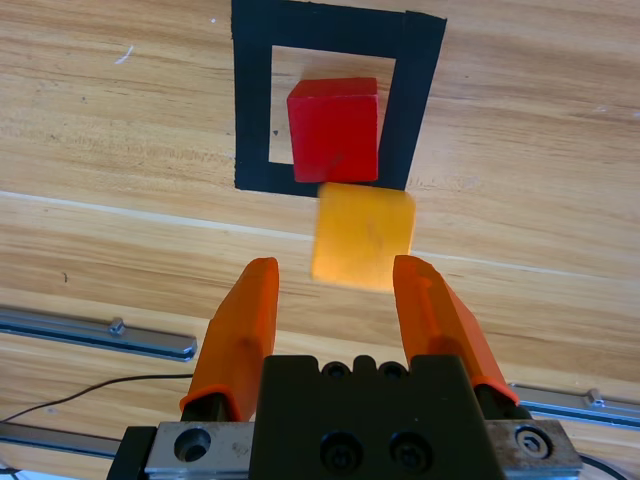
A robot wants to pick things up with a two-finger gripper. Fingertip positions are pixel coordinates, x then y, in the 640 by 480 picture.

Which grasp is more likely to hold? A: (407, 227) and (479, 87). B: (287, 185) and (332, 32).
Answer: B

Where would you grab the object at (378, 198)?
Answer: [[291, 198], [440, 177]]

